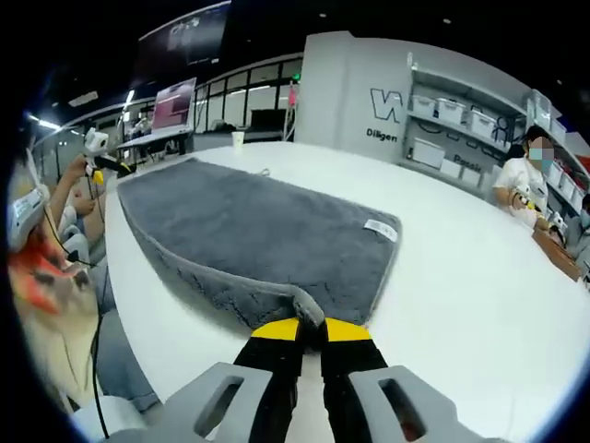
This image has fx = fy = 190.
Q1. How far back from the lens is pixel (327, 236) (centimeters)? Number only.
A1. 25.2

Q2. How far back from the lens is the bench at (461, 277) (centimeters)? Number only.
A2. 20.4

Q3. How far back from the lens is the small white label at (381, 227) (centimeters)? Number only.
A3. 28.6

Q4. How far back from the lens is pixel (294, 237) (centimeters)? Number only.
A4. 24.3

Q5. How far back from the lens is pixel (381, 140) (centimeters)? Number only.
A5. 239.1

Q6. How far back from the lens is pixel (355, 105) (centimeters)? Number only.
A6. 234.6

